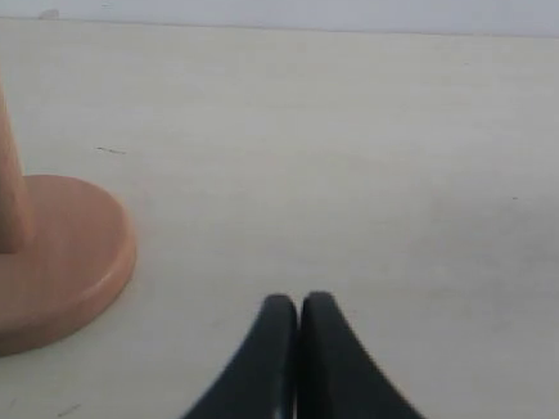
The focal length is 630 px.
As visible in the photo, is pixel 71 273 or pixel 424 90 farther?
pixel 424 90

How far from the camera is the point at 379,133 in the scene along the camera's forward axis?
1.633 ft

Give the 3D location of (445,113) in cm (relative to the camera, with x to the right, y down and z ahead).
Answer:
(14.0, -8.1, 52.5)

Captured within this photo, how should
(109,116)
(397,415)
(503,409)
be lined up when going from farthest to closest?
(109,116) → (503,409) → (397,415)

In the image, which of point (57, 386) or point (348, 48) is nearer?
point (57, 386)

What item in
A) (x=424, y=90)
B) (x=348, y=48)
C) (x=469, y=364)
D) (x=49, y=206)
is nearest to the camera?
(x=469, y=364)

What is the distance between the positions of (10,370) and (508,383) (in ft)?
0.79

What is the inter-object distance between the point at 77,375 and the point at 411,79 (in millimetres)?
394

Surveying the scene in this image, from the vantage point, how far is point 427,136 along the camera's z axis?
0.49 m

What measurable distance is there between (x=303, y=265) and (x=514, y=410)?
13.6 centimetres

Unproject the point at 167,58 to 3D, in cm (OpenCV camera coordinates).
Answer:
(-10.5, -14.2, 59.5)

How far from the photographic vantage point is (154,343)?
33.0cm

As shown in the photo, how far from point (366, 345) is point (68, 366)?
0.15 m

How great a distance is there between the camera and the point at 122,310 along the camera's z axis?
1.139 feet

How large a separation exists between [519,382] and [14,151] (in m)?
0.28

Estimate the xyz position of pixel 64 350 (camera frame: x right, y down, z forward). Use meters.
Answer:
(-0.106, 0.070, 0.327)

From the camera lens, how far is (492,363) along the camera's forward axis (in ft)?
1.06

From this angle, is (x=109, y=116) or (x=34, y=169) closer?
(x=34, y=169)

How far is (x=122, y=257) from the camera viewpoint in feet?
1.18

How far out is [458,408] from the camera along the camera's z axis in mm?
302

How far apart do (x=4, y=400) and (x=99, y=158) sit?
0.653 feet

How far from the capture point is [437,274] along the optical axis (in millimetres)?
372

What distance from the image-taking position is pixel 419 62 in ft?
1.98
